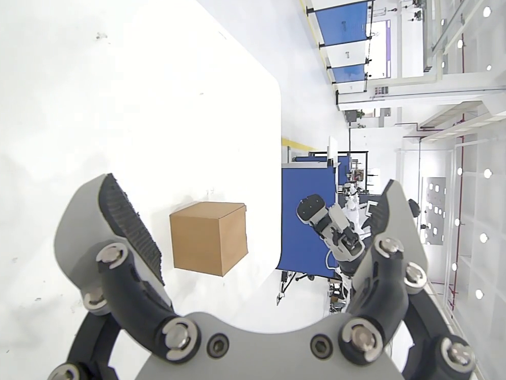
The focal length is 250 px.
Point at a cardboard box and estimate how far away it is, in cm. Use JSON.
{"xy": [209, 232], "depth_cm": 32.1}
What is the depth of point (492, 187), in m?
6.04
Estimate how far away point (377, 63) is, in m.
6.46
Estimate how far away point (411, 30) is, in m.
6.11
